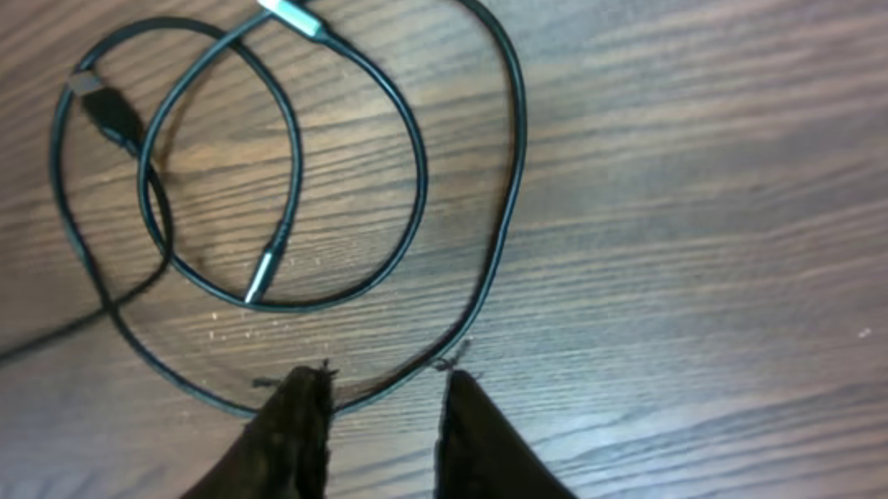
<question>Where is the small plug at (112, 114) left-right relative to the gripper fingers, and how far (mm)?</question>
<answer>136 mm to the left</answer>
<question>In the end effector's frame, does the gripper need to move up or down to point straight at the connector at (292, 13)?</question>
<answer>up</answer>
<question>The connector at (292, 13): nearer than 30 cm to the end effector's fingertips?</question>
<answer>yes</answer>
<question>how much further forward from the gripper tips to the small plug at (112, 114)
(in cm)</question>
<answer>17.8 cm</answer>
